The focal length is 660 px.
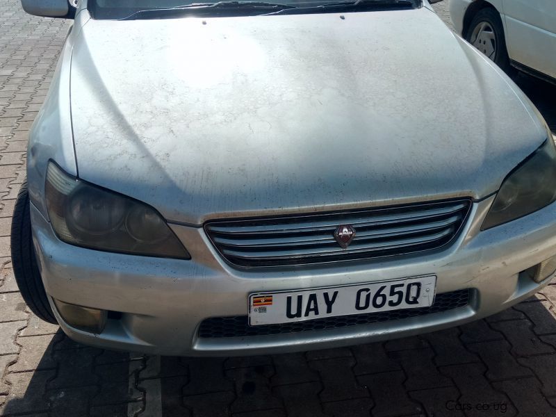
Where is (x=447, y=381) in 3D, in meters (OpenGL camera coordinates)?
(0.65, -0.66, -2.54)

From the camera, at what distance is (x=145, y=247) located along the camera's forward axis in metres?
2.02

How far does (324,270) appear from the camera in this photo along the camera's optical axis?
2037 mm

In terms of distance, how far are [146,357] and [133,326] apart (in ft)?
2.15

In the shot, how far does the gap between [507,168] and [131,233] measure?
1240 mm

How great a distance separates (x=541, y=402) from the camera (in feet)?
7.91

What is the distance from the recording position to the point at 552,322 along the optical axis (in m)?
2.86

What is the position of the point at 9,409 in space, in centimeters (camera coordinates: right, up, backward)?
(-97, -72, -239)

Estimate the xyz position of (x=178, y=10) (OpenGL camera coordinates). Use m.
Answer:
(-0.45, 0.90, -3.00)

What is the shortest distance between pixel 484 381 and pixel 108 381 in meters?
1.43

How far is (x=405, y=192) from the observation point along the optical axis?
2.07m

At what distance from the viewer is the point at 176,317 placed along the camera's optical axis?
201 cm

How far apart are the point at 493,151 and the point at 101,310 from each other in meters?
1.38

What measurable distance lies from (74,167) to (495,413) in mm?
1687

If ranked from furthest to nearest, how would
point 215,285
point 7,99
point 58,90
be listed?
1. point 7,99
2. point 58,90
3. point 215,285

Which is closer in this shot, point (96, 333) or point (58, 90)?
point (96, 333)

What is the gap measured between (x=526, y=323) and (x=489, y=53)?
353 cm

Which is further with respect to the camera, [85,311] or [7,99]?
[7,99]

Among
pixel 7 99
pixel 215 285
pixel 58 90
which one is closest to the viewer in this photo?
pixel 215 285

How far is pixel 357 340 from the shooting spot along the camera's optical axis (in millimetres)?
2170

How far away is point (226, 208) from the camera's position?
6.52 feet

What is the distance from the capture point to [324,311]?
2.06m

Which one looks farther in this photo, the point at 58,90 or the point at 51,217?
the point at 58,90
